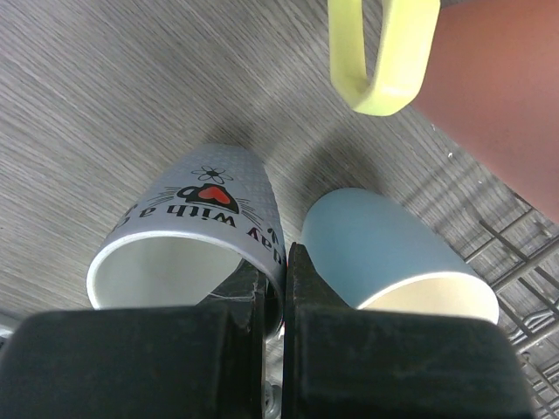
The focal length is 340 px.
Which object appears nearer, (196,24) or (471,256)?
(196,24)

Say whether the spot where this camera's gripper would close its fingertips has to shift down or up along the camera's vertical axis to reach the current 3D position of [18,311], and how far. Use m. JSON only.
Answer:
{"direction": "down", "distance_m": 0.054}

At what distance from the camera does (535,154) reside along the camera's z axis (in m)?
0.097

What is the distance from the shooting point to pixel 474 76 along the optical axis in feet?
0.408

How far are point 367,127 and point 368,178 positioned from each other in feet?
0.113

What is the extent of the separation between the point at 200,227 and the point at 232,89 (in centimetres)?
11.1

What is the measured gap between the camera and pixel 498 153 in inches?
4.62

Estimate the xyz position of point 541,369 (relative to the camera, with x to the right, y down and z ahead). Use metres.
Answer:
(0.292, 0.178, 0.378)

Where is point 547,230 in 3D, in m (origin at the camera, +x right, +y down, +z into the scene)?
(0.216, 0.016, 0.272)

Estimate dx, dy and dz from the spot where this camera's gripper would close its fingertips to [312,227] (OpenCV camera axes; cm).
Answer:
(2.2, -0.7, 5.6)

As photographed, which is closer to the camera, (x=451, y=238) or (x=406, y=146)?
(x=406, y=146)

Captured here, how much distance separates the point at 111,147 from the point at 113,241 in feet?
0.361

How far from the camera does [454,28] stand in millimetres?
147

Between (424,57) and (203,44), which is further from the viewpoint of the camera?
(203,44)

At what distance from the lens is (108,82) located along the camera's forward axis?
0.575 ft

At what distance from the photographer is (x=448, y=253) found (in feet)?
0.489

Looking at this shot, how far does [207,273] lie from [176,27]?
122mm

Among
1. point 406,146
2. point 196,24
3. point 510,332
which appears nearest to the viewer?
point 196,24

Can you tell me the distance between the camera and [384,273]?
0.139 meters

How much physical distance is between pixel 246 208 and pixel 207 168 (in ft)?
0.099

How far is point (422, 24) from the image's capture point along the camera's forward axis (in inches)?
3.51

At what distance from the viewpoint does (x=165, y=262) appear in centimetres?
15.3

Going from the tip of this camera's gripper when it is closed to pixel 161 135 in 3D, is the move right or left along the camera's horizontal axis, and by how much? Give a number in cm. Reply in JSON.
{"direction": "left", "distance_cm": 6.5}

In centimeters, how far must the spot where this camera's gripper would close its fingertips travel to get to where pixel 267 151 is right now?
7.8

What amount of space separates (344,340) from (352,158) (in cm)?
19.4

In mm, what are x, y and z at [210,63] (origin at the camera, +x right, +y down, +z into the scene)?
(-36, -77, 178)

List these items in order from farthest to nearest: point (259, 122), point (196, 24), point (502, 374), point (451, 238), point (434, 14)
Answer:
point (451, 238) → point (259, 122) → point (196, 24) → point (434, 14) → point (502, 374)
